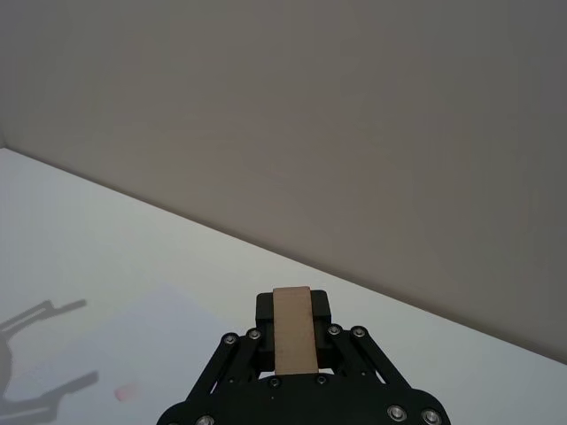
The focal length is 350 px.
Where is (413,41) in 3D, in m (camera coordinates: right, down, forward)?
(0.100, -0.134, 0.269)

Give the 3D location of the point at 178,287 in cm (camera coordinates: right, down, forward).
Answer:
(-10.8, 7.5, 35.0)

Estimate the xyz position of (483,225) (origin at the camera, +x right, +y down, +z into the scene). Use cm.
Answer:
(17.2, 1.1, 30.1)

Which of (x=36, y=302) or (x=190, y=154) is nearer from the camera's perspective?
(x=36, y=302)

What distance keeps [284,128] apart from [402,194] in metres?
0.134

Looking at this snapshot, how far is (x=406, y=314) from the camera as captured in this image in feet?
1.114

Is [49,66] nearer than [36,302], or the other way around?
[36,302]

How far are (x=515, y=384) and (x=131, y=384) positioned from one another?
0.309 m

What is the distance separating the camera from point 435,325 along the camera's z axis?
33.1 cm

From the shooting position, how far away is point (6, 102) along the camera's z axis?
1.857 feet

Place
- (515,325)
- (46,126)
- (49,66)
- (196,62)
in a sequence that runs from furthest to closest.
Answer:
(46,126)
(49,66)
(196,62)
(515,325)

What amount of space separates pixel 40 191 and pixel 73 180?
0.044 metres

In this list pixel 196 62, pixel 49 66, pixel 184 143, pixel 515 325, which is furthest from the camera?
pixel 49 66

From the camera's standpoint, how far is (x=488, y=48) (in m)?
0.250

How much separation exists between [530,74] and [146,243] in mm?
394

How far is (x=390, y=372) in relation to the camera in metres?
0.119

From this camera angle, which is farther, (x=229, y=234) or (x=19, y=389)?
(x=229, y=234)

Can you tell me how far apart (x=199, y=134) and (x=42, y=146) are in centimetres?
34.4

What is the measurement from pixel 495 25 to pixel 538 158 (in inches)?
4.12

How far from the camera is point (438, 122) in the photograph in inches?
11.38

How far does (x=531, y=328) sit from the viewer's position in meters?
0.315

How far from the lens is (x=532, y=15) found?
0.756 feet

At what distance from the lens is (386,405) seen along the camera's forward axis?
0.098 metres
